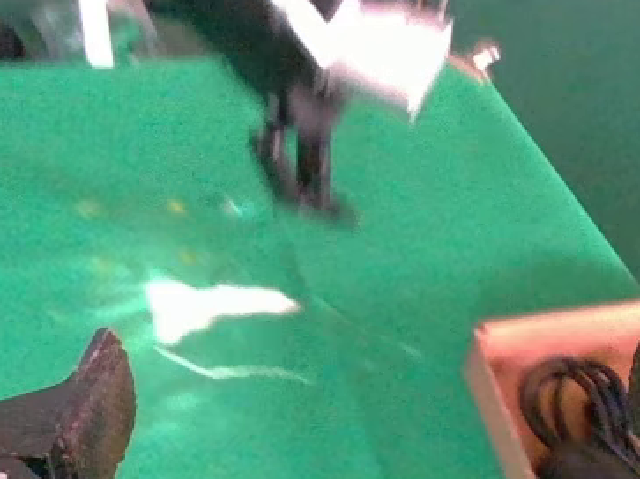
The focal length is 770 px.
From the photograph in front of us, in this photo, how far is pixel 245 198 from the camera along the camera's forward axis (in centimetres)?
62.5

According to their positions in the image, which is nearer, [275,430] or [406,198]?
[275,430]

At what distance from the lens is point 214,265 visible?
0.564m

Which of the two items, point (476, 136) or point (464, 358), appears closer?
point (464, 358)

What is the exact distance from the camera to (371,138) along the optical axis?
27.68 inches

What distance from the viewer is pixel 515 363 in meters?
0.499

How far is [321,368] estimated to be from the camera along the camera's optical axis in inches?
19.74

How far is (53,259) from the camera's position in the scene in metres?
0.554

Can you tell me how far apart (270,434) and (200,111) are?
0.351 meters

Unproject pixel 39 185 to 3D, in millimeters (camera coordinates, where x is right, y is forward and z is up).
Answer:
(-222, 615, 42)

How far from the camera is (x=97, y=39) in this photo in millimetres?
1871

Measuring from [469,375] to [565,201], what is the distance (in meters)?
0.233

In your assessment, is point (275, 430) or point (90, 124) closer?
point (275, 430)

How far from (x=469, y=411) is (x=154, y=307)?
22.4 centimetres

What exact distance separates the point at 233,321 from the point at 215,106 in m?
0.265

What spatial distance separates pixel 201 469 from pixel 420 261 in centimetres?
23.9

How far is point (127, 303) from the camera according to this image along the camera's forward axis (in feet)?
1.737

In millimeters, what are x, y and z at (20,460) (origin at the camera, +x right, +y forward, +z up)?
(-41, 104, -31)

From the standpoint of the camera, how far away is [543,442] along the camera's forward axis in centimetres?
46.8

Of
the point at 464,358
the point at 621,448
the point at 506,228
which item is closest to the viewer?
the point at 621,448

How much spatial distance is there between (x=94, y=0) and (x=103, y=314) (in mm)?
1463

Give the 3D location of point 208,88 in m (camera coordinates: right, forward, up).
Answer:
(-0.105, 0.743, 0.141)

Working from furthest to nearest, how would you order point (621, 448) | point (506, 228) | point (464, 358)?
1. point (506, 228)
2. point (464, 358)
3. point (621, 448)
